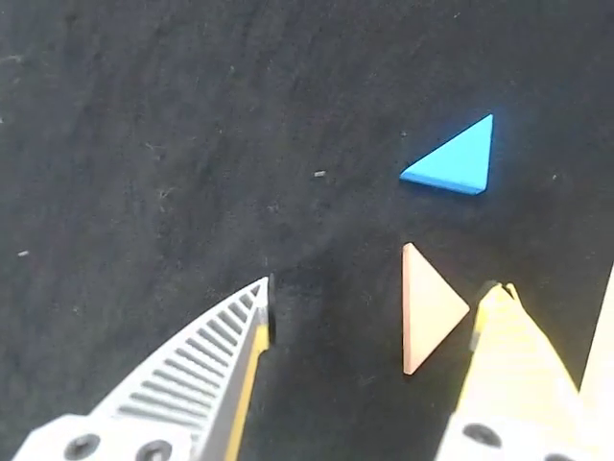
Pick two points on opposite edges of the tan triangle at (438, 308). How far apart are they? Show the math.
Actual size ≈ 2.6 cm
Edges: (402, 309), (469, 308)
Apparent size = sqrt((469 - 402)^2 + (309 - 308)^2) = 67 px
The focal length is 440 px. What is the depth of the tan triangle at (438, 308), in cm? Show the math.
Distance from the camera = focal length * actual size / apparent size = 440 * 2.6 / 67 = 17.1 cm
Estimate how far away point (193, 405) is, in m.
0.085
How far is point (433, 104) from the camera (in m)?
0.189
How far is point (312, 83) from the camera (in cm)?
18.3
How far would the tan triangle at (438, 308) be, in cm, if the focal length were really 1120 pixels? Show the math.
Distance from the camera = focal length * actual size / apparent size = 1120 * 2.6 / 67 = 43.5 cm
